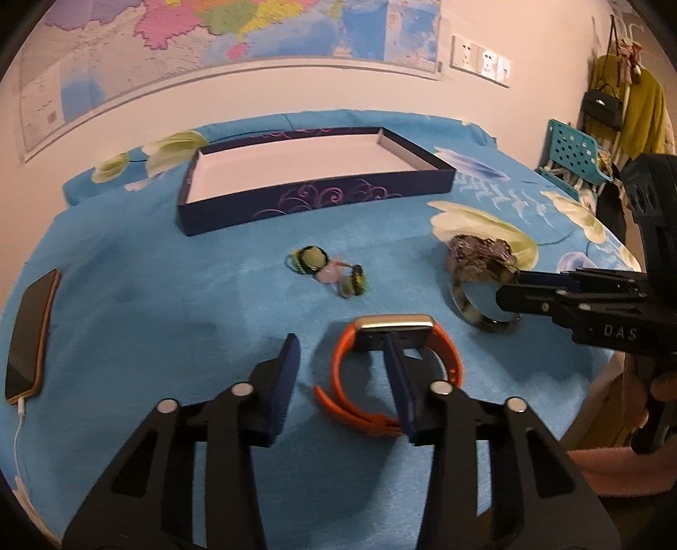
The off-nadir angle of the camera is 44°.
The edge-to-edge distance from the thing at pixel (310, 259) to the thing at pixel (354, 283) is 1.8cm.
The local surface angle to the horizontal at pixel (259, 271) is 0°.
